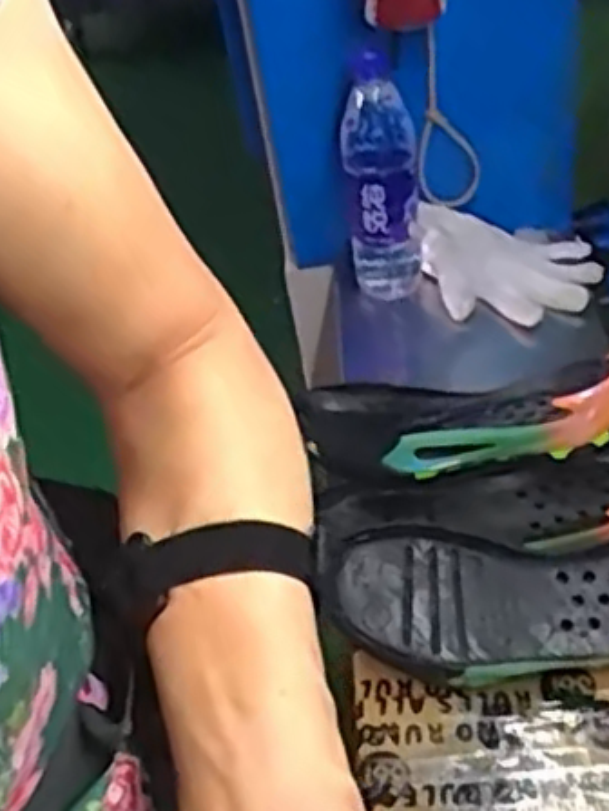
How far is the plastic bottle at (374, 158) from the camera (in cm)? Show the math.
Edge pixels: (373, 48), (384, 300)
Physical size ≈ 22.8 cm
Size in pixels = √((384 - 373)² + (300 - 48)²) = 252 px
Focal length ≈ 1050 px
Distance = focal length · physical size / size in pixels = 1050 · 22.8 / 252 = 95.0 cm
